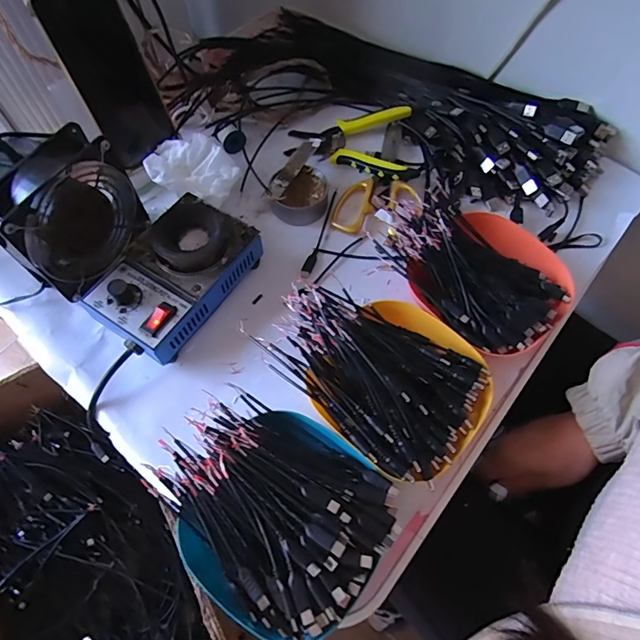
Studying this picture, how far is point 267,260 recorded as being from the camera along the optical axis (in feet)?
1.500

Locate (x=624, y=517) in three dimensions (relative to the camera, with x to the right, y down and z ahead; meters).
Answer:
(0.190, 0.124, 0.274)

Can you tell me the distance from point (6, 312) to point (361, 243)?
0.357m

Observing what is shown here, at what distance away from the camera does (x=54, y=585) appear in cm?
53.1

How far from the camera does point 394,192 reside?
484 millimetres

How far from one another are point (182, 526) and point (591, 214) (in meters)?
0.517

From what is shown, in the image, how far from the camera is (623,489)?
0.953ft

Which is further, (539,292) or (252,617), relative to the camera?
(539,292)

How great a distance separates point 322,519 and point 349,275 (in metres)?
0.239

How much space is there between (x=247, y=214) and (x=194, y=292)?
13.6 centimetres

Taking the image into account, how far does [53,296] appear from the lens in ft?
1.415

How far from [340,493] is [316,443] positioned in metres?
0.045

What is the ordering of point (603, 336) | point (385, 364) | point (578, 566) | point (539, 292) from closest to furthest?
point (578, 566), point (385, 364), point (539, 292), point (603, 336)

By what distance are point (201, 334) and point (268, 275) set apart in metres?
0.091

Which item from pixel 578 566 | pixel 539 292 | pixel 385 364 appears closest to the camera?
pixel 578 566

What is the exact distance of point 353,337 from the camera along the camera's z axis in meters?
0.362

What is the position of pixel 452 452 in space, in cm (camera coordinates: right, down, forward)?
(10.2, 10.2, 33.7)

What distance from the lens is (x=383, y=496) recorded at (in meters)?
0.322

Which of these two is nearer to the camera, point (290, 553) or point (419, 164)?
point (290, 553)

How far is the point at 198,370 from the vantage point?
1.319 feet

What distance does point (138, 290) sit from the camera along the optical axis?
0.394m

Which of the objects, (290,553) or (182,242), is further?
(182,242)

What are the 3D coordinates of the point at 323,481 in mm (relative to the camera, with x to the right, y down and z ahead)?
(2, 119, 324)
